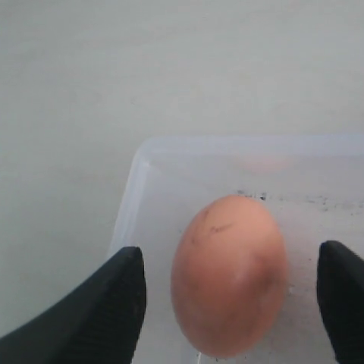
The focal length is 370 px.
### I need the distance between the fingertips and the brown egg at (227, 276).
about 2 mm

